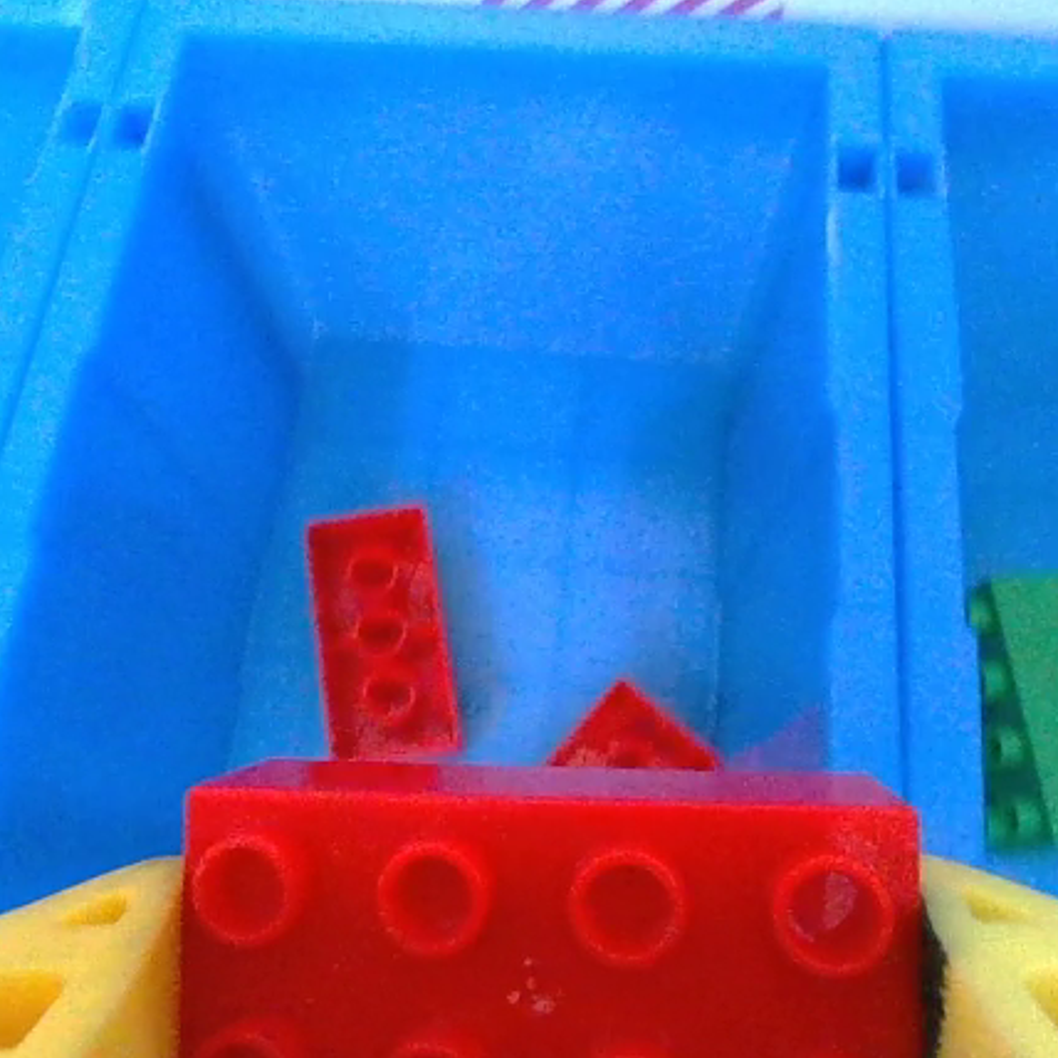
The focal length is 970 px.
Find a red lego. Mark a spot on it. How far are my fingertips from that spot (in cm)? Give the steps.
Where the fingertips would meet: pixel (540, 918), depth ≈ 9.3 cm
Red lego: pixel (495, 955), depth ≈ 7.7 cm
Ahead = object depth − fingertip depth = 7.7 − 9.3 = -1.6 cm
Right of the fingertips ≈ -0.4 cm
Down from the fingertips ≈ -0.3 cm
Total distance = √(ahead² + right² + down²) = √((-1.6)² + (-0.4)² + (-0.3)²) = 1.7 cm
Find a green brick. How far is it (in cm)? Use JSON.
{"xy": [1049, 770], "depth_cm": 22.0}
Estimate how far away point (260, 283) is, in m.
0.248
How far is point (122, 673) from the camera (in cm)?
19.3
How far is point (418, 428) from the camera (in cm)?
28.4
